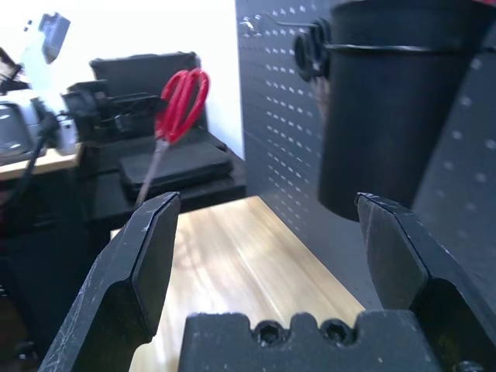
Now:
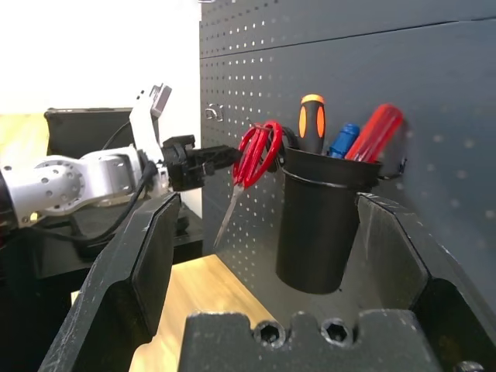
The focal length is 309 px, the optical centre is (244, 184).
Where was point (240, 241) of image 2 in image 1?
[283, 178]
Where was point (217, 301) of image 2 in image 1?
[258, 243]
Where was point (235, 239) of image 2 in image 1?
[277, 176]
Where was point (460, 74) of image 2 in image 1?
out of view
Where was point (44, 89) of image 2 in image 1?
[86, 36]
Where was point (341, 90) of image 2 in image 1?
out of view
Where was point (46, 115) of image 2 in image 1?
[91, 64]
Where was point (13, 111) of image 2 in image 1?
[60, 61]
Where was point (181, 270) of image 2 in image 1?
[221, 212]
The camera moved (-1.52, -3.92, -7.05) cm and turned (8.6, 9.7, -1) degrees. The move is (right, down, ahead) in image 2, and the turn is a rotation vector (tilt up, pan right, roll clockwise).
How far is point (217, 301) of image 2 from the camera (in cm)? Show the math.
Same point in image 1: (258, 243)
Lens distortion: small
With the camera's turn undone = (258, 243) rotated by (-8.6, -9.7, 1) degrees = (203, 293)
Shift in x = 203 - 217 = -14 px
Pixels from centre = 203 - 244 = -41 px
Depth = (focal length · move right - pixels from centre · move ahead) / shift = (309 · (-1.52) - (-41) · (-7.05)) / (-14) = (-469.68 - 289.05) / (-14) = -758.73 / (-14) = 54.2 cm
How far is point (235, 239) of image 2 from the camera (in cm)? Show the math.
Same point in image 1: (277, 176)
Lens distortion: small
With the camera's turn undone = (277, 176) rotated by (-8.6, -9.7, 1) degrees = (224, 223)
Shift in y = 223 - 239 = -16 px
Pixels from centre = 223 - 184 = 39 px
Depth = (focal length · move down - pixels from centre · move ahead) / shift = (309 · (-3.92) - 39 · (-7.05)) / (-16) = (-1211.28 - (-274.95)) / (-16) = -936.33 / (-16) = 58.5 cm
